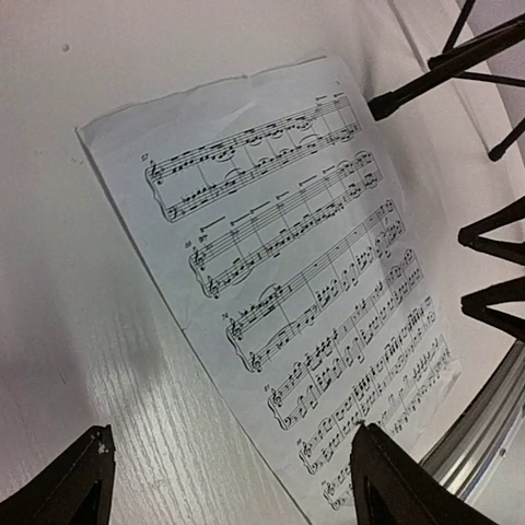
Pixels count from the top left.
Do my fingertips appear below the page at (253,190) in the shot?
Yes.
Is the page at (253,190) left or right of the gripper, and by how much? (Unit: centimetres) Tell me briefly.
Looks like 1.0 cm right.
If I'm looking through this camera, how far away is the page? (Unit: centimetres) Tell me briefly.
Its depth is about 20.3 cm.
